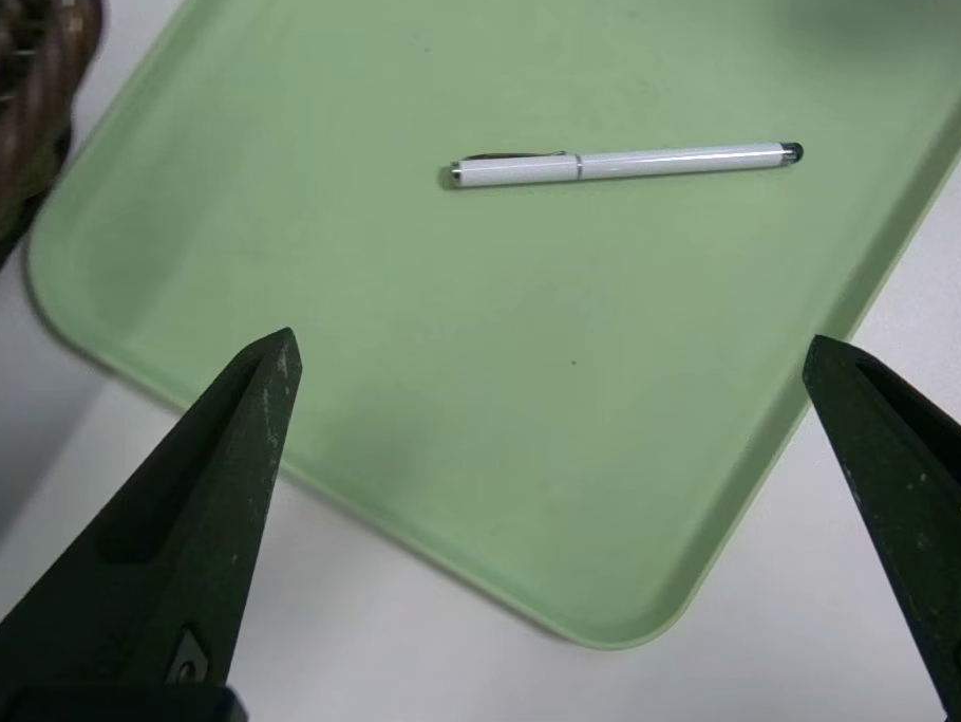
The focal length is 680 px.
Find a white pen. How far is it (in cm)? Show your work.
Location: (493, 167)
Opposite edges: (450, 172), (803, 151)
Span in the image = sqrt((803 - 450)**2 + (172 - 151)**2) = 354 px
True span ~ 13.9 cm
Depth = focal length * true span / span in the image = 680 * 13.9 / 354 = 26.7 cm
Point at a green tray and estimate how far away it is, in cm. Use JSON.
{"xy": [554, 331], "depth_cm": 25.9}
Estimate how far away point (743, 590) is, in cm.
27.6
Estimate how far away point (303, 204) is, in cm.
24.4
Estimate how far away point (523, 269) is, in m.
0.256
